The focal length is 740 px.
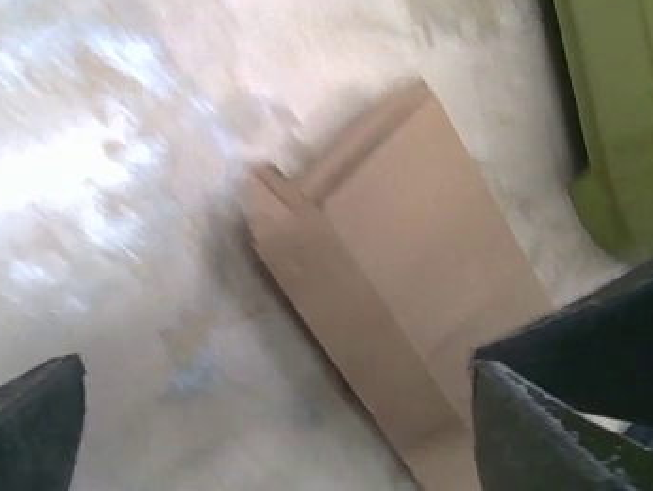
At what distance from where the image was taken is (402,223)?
260mm

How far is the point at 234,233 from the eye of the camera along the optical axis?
245 millimetres

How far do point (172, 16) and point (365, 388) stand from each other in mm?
140

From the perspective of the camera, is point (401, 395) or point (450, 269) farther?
point (450, 269)

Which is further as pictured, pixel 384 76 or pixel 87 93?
pixel 384 76

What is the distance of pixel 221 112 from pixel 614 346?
0.471 feet

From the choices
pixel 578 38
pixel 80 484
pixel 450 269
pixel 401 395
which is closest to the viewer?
pixel 80 484

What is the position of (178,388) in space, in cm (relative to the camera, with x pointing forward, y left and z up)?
(22.3, 4.5, -4.3)

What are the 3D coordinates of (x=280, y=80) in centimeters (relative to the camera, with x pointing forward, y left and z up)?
(26.9, 1.7, 6.0)

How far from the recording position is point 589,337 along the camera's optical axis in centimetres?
19.5

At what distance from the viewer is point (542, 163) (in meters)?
0.37

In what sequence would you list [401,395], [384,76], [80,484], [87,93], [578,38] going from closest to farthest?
[80,484], [87,93], [401,395], [384,76], [578,38]

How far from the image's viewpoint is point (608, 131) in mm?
359

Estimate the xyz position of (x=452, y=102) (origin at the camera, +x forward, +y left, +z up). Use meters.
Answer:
(0.334, -0.057, 0.064)

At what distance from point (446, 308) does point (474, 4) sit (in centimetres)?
16.5

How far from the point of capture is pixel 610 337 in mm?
193

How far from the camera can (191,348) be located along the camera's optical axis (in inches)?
8.97

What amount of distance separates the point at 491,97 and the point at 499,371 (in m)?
0.24

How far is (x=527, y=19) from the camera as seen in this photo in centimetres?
38.8

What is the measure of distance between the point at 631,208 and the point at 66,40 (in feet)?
0.89

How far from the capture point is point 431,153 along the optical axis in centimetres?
27.3

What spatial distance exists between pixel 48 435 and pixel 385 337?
132 millimetres

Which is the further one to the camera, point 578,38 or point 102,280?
point 578,38
